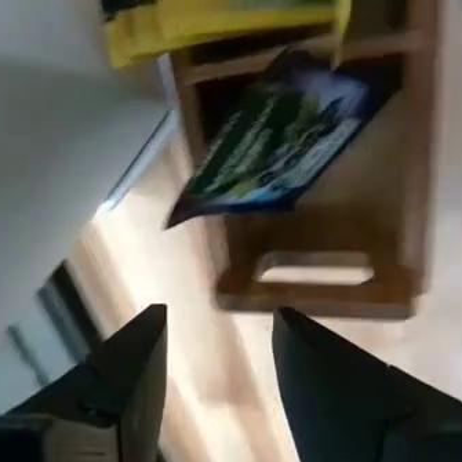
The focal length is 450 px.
Operator: Counting pixel columns from the left edge, does the white pot at column 21, row 166 come before the middle column?
A: no B: yes
Robot: B
Operator: Which way, left or right, should the robot turn its wrist to bring the wooden tray at column 392, row 207 to the middle of the picture?
A: right B: left
Robot: A
Operator: If the image centre were the origin and the x-axis pointed right, would the wooden tray at column 392, row 207's x value be positive or negative?
A: positive B: negative
Robot: A
